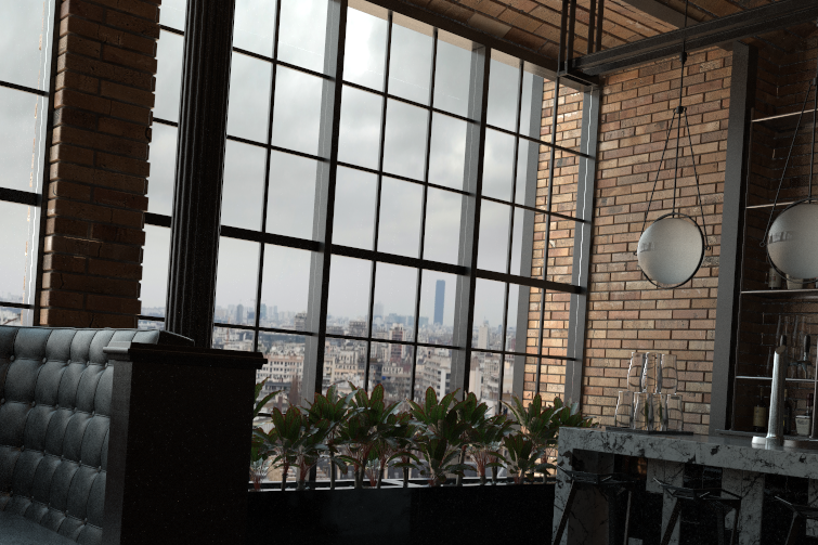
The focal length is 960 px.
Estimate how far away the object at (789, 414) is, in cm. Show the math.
Edge pixels: (787, 390), (786, 435)
True span ~ 29.8 cm
Span in the image = sqrt((787 - 786)**2 + (435 - 390)**2) = 45 px
Depth = focal length * true span / span in the image = 960 * 29.8 / 45 = 635.7 cm
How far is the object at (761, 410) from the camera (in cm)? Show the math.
Edge pixels: (760, 388), (758, 432)
True span ~ 29.7 cm
Span in the image = sqrt((760 - 758)**2 + (432 - 388)**2) = 44 px
Depth = focal length * true span / span in the image = 960 * 29.7 / 44 = 648.0 cm
